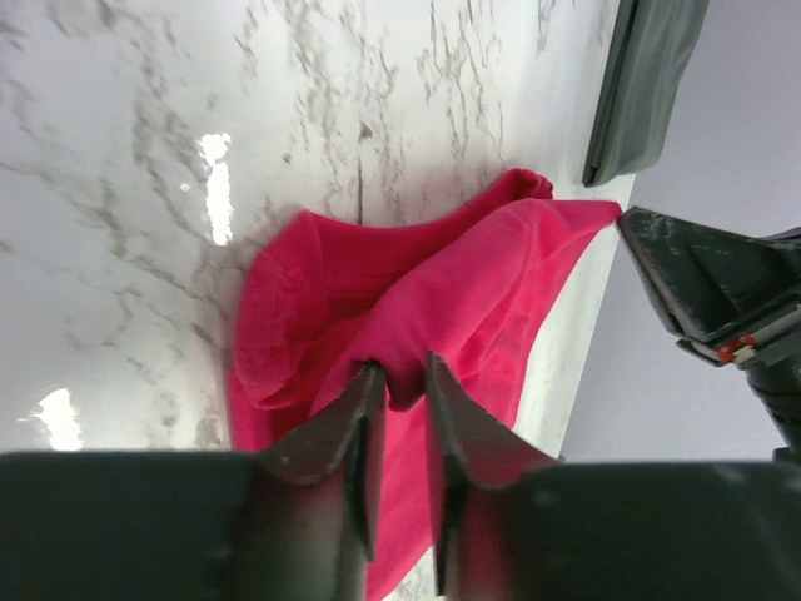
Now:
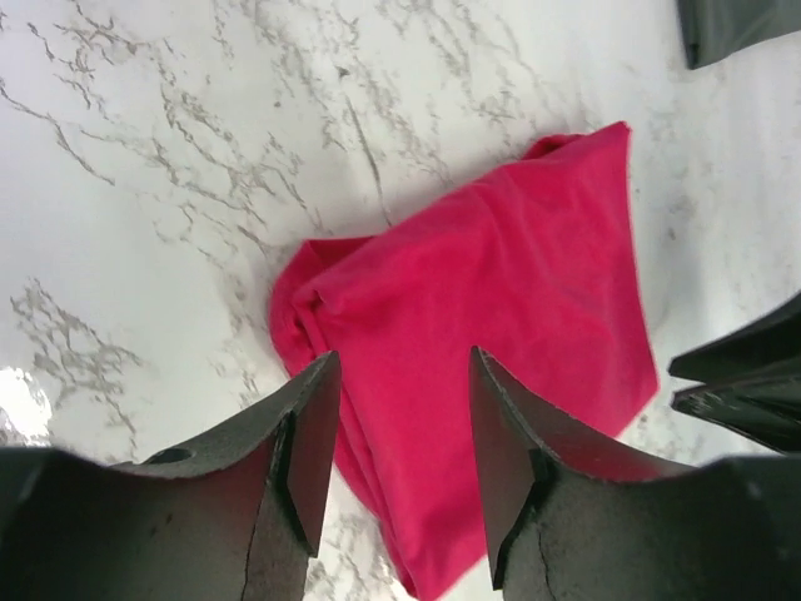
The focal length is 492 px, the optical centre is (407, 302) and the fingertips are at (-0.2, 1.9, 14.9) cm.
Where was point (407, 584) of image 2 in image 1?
out of view
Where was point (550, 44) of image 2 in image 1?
[521, 141]
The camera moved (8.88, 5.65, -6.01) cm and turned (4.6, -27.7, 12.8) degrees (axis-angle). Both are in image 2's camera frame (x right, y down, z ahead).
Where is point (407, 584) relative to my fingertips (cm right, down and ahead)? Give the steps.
Match in image 1: out of view, so can't triangulate
Estimated depth ≈ 26.3 cm
Right of the camera = (x - centre x) · depth / focal length = (407 - 407) · 26.3 / 492 = 0.0 cm
Down from the camera = (y - centre y) · depth / focal length = (584 - 302) · 26.3 / 492 = 15.1 cm
Offset = (right, down, depth) - fingertips = (0.0, 15.1, 26.3) - (-0.2, 1.9, 14.9) = (0.2, 13.2, 11.4) cm
Between the fingers? no
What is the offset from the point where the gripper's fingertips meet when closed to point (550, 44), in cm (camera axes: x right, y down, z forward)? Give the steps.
Match in image 1: (521, 141)
Lens distortion: small
With the camera's turn undone = (521, 141) rotated by (-4.6, 27.7, -12.8) degrees = (770, 93)
Parallax in x = 770 - 550 = 220 px
Pixels from centre = 770 - 407 = 363 px
Depth = (focal length · move right - pixels from centre · move ahead) / parallax = (492 · 8.88 - 363 · (-6.01)) / 220 = (4368.96 - (-2181.63)) / 220 = 6550.59 / 220 = 29.8 cm
Right of the camera ≈ 8.7 cm
Down from the camera ≈ -15.8 cm
Offset = (right, down, depth) - fingertips = (8.7, -15.8, 29.8) - (-0.2, 1.9, 14.9) = (8.9, -17.7, 14.9) cm
Between the fingers? no
